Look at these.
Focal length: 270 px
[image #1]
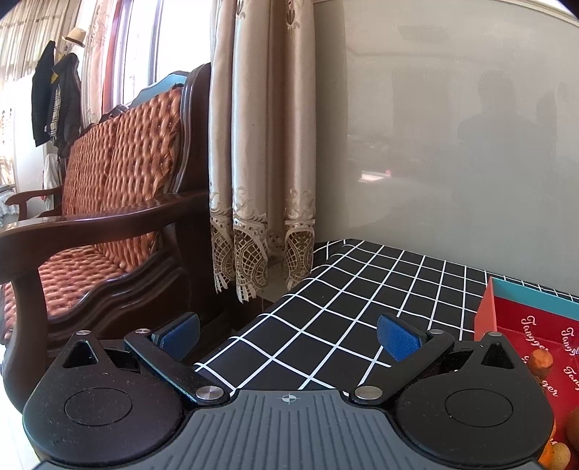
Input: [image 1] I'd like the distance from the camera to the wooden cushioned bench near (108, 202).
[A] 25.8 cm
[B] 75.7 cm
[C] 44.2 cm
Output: [B] 75.7 cm
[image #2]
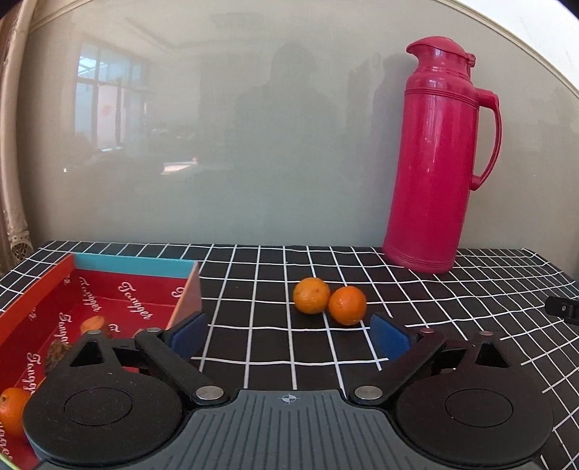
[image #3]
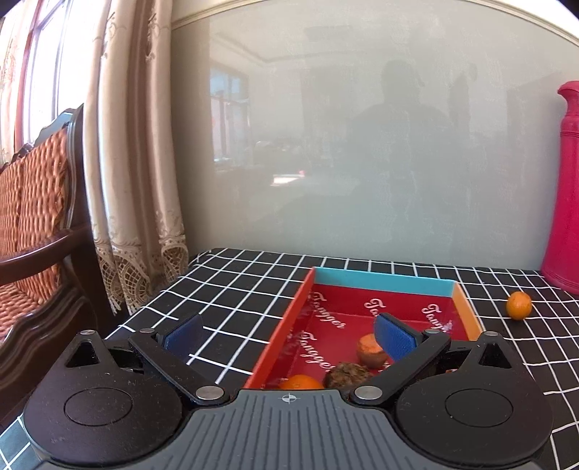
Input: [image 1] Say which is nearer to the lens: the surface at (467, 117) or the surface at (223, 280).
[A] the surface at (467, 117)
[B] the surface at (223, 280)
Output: [A] the surface at (467, 117)
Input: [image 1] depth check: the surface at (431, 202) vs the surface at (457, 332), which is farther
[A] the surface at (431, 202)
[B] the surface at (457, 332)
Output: [A] the surface at (431, 202)
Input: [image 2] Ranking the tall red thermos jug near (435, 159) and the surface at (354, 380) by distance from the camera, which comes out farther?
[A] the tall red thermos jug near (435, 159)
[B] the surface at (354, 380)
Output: [A] the tall red thermos jug near (435, 159)
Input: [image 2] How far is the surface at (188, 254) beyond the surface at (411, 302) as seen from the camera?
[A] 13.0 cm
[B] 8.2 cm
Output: [B] 8.2 cm
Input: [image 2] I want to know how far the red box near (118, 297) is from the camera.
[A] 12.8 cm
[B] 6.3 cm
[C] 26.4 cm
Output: [C] 26.4 cm
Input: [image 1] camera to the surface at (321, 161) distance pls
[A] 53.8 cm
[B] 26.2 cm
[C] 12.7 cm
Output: [A] 53.8 cm
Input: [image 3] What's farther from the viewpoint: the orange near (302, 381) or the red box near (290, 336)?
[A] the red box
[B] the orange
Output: [A] the red box
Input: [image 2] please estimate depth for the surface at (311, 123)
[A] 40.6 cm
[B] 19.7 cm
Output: [A] 40.6 cm
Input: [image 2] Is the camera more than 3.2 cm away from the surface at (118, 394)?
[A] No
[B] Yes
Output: [B] Yes
